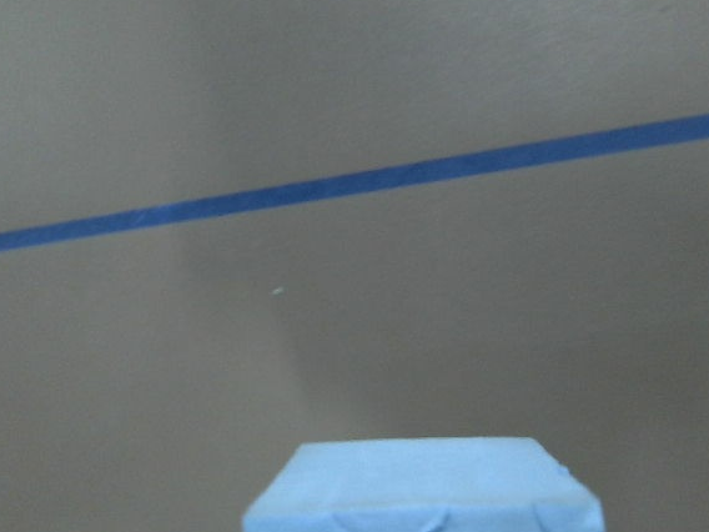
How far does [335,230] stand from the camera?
0.870 ft

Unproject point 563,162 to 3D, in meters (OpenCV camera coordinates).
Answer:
(0.090, -0.044, 0.245)

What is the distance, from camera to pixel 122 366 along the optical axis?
0.943ft

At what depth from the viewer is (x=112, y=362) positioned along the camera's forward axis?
289 mm

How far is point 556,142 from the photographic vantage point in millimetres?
246

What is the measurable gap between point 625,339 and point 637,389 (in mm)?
21

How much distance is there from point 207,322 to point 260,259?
0.040 meters

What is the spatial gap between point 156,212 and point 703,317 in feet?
0.822

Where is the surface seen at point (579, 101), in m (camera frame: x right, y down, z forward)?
(0.097, -0.070, 0.245)

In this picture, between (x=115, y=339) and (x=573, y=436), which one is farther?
(x=115, y=339)

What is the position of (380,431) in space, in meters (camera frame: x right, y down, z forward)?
(0.011, 0.074, 0.257)

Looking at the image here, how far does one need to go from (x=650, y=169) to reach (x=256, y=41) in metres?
0.188

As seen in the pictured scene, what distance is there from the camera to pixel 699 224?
233 millimetres

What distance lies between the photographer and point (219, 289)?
0.277 m

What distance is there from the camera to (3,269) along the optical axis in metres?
0.306

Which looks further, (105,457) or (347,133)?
(105,457)

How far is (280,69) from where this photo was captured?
0.275 m

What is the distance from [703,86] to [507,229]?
0.098 meters

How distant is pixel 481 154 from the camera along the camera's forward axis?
25.2cm

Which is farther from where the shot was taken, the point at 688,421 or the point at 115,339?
the point at 115,339

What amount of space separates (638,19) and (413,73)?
9.7 centimetres
